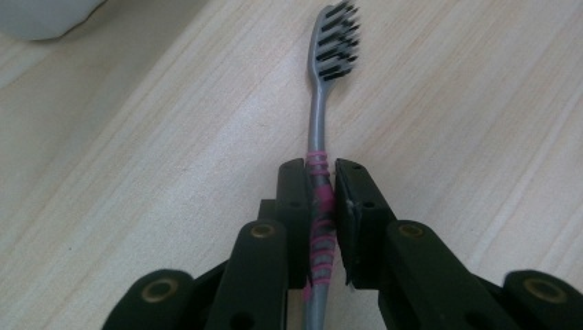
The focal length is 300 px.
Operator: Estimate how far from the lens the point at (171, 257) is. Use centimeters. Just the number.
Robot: 11.1
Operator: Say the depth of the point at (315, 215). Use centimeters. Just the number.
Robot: 9.5
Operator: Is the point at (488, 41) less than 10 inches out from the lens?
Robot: yes
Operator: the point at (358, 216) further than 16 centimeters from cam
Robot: no
